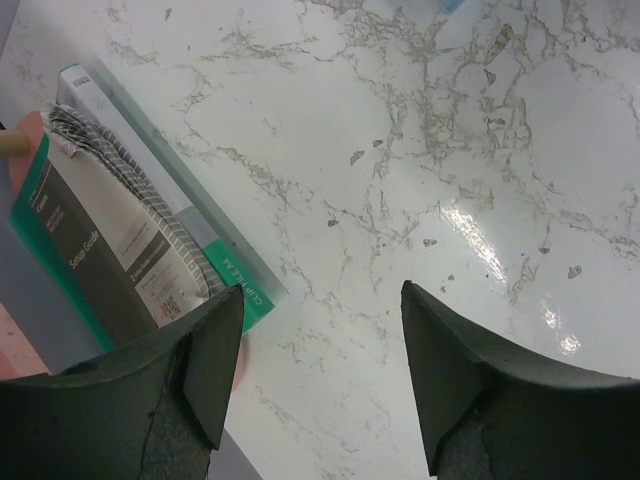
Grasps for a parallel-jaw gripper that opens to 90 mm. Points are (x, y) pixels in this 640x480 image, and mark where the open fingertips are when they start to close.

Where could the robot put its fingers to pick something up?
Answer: [[71, 92], [84, 189]]

